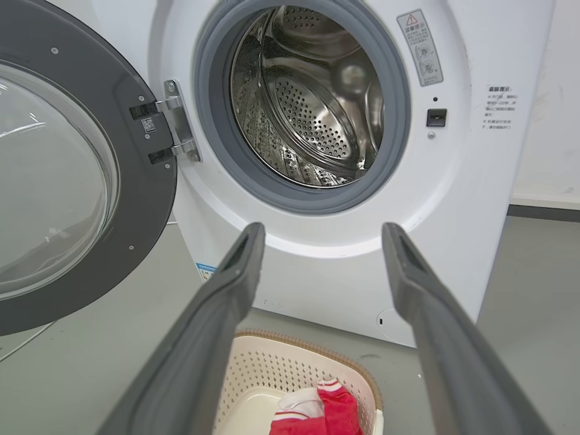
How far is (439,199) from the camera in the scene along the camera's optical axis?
38.9 centimetres

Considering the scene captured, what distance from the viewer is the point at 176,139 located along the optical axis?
528mm

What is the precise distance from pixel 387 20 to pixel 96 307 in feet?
3.258

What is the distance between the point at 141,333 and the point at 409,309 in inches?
33.50

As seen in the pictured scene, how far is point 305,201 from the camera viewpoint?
51.6cm

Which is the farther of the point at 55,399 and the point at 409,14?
the point at 55,399

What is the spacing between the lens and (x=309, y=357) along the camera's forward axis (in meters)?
0.500

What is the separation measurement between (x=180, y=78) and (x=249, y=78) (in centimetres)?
24.3

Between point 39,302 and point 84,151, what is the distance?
0.244 m

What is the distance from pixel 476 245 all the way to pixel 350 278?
8.82 inches

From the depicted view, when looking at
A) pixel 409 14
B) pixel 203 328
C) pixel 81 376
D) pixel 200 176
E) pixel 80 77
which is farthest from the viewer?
pixel 81 376

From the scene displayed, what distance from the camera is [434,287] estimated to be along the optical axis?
7.6cm

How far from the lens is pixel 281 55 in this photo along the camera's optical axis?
0.767 meters

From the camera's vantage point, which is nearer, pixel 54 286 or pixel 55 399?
pixel 54 286

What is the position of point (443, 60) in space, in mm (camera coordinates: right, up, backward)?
(173, 179, -318)

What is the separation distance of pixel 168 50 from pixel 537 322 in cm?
89.2

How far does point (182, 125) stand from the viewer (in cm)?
52.7

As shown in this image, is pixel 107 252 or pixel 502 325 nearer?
pixel 107 252

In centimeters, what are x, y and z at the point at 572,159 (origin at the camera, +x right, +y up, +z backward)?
(79.5, 16.3, -74.5)

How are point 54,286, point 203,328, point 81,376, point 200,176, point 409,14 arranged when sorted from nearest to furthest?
point 203,328, point 409,14, point 54,286, point 200,176, point 81,376

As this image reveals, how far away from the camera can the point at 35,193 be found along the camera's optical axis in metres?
0.417

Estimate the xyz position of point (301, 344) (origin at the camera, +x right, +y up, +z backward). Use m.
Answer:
(0.020, -0.216, -0.507)

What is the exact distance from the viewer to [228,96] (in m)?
0.531
